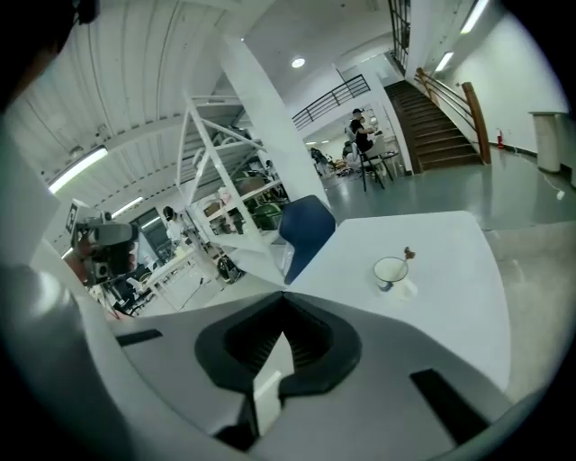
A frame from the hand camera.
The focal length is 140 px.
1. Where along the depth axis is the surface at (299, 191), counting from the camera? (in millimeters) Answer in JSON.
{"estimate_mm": 1156}
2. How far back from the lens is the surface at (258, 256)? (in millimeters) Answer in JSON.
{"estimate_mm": 2059}
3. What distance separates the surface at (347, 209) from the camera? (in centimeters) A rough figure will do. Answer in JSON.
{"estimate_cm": 196}
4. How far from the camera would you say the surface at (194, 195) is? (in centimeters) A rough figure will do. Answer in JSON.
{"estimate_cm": 178}
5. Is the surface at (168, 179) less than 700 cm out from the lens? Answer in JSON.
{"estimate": true}
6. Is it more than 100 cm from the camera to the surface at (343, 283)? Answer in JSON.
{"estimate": false}
